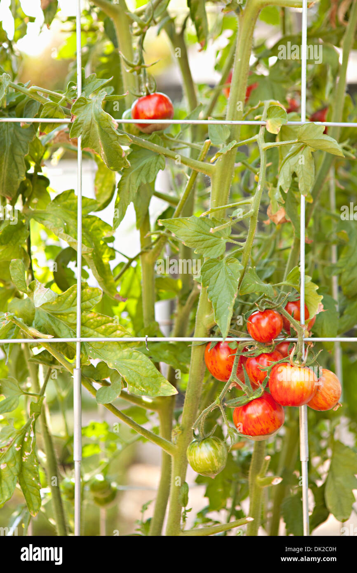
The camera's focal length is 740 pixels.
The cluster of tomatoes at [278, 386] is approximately 123 millimetres in width.
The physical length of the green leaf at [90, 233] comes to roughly 115 millimetres.
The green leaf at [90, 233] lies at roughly 752 millimetres from the camera.
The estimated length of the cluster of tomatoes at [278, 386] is 179 millimetres.
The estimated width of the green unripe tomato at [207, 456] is 38 millimetres.
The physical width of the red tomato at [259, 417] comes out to 47 millimetres.
